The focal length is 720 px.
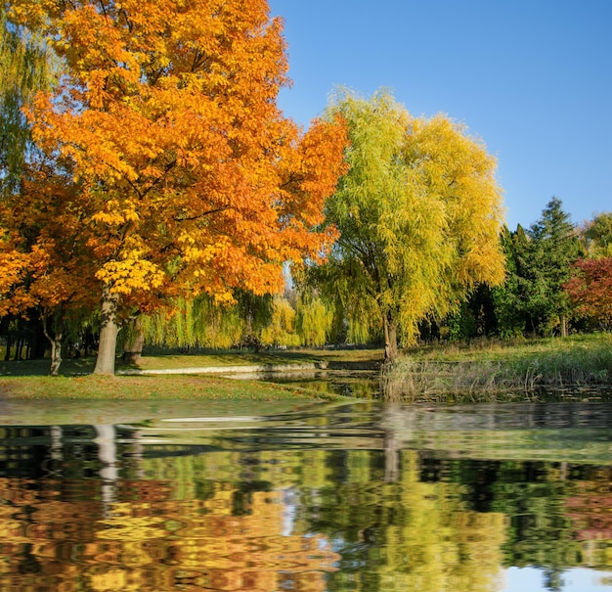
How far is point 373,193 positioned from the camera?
3045 centimetres

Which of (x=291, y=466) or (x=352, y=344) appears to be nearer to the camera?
(x=291, y=466)

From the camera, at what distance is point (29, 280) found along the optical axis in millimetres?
24906

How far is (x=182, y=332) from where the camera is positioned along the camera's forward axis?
33719mm

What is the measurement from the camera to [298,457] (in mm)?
7000

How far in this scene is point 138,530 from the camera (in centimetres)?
400

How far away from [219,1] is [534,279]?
105 ft

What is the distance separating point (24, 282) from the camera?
24328 mm

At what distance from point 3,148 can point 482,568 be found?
73.8ft

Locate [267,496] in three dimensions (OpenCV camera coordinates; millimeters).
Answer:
(-267, 1387, 5008)

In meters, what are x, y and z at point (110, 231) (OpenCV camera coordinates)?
(-4.99, -1.65, 18.50)

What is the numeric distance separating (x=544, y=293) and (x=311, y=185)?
2837cm

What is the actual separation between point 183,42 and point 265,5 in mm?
2585

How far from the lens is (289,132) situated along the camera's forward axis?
19859 mm

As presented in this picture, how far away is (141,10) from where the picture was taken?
17.7m

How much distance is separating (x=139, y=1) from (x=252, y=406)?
10.3 metres

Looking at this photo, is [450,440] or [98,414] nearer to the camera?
[450,440]

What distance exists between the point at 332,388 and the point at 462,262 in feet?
57.7

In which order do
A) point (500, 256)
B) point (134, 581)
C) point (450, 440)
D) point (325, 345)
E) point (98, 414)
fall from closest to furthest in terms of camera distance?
1. point (134, 581)
2. point (450, 440)
3. point (98, 414)
4. point (500, 256)
5. point (325, 345)

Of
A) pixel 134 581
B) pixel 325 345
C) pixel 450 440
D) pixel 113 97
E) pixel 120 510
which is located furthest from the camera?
pixel 325 345

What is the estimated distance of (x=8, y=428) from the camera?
10438mm

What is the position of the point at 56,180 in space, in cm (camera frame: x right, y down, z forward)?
(-721, -333, 2091)
